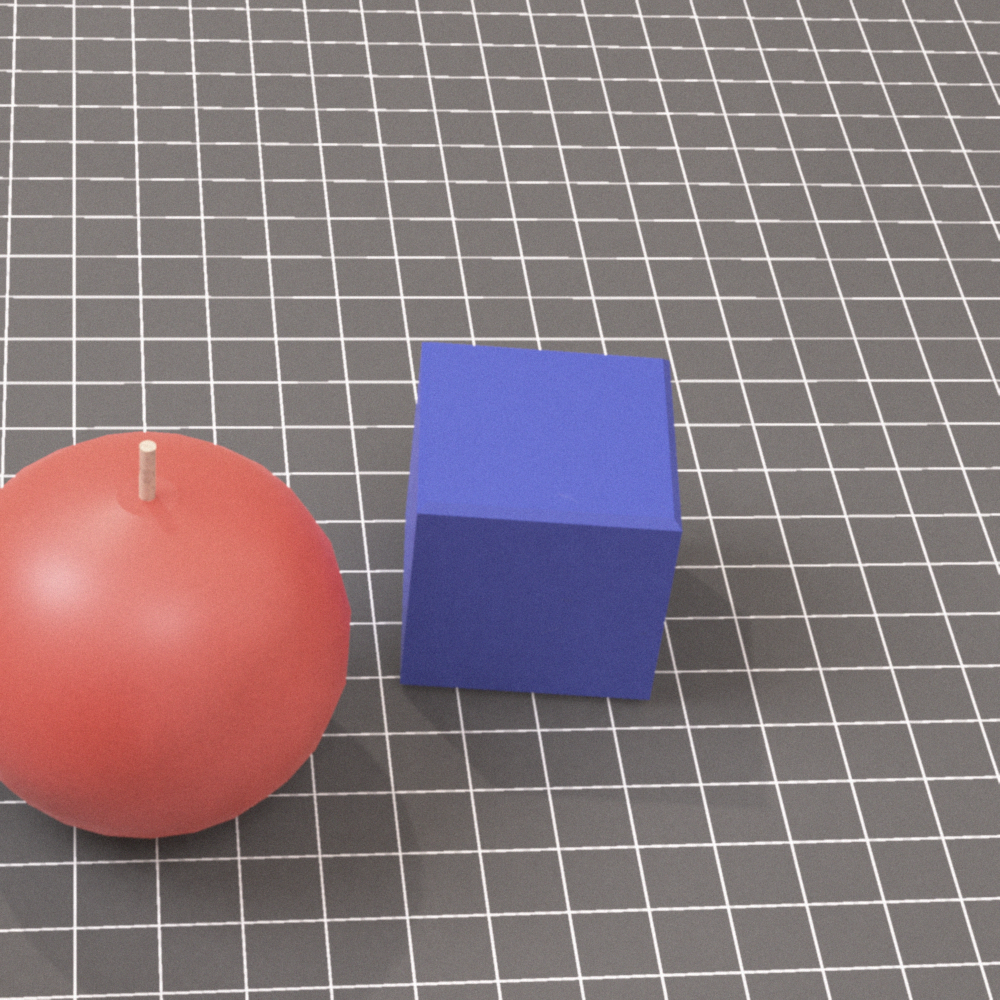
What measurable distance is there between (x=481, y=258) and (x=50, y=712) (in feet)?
0.619

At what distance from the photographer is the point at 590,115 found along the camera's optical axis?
601mm

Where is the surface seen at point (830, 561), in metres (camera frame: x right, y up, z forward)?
(0.062, -0.011, 0.502)

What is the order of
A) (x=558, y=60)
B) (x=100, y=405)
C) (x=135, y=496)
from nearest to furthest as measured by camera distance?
(x=135, y=496), (x=100, y=405), (x=558, y=60)

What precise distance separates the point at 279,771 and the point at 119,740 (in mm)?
29

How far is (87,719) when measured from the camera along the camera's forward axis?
40.0 centimetres

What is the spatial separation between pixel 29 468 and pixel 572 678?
4.03 inches

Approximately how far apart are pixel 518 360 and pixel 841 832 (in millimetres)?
98

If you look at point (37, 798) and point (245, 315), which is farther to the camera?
point (245, 315)

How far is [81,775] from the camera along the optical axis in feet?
1.331

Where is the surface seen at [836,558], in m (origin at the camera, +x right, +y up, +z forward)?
(0.063, -0.011, 0.502)

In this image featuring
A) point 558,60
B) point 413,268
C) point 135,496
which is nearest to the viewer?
point 135,496

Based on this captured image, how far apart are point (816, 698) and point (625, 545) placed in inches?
2.15

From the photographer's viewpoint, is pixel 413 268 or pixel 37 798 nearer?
pixel 37 798

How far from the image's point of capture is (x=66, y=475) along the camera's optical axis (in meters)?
0.414

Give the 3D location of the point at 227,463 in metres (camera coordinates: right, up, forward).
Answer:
(-0.043, 0.006, 0.422)

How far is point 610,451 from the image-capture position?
0.452 m

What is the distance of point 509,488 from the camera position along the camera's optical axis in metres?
0.443

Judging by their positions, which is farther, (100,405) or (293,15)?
(293,15)

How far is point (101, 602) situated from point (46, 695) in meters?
0.016

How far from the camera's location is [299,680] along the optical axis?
411 millimetres

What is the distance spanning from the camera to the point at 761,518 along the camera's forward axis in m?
0.509

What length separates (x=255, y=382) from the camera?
1.717 feet
